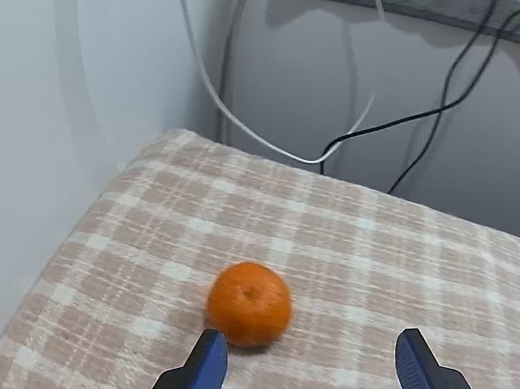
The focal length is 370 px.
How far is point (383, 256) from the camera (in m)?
0.231
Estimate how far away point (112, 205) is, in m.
0.203
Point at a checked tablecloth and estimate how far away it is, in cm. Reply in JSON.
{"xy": [379, 264], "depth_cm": 22.5}
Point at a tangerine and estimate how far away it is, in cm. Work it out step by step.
Pixel: (250, 304)
Endpoints: (214, 278), (283, 333)
Span in pixels = sqrt((283 - 214)^2 + (333 - 278)^2) = 88 px
Physical span: about 3.9 cm
Depth = focal length * physical span / span in pixels = 370 * 3.9 / 88 = 16.4 cm
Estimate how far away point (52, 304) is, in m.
0.149
